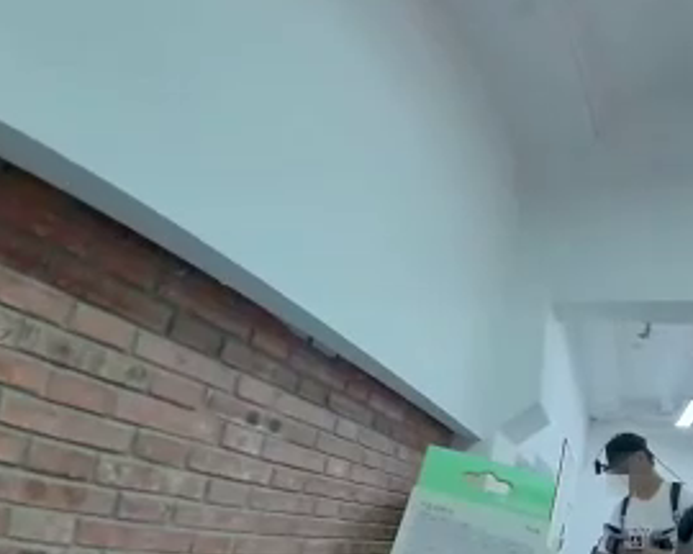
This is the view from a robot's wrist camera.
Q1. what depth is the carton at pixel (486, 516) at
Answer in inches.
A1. approximately 6.4 in

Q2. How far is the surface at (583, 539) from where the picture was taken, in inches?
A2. approximately 147.5 in

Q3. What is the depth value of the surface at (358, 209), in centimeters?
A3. approximately 94.1 cm

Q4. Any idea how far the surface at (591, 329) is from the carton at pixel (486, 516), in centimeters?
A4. approximately 454.5 cm

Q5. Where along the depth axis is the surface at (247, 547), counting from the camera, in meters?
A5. approximately 0.696 m

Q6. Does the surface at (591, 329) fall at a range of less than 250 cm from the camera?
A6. no

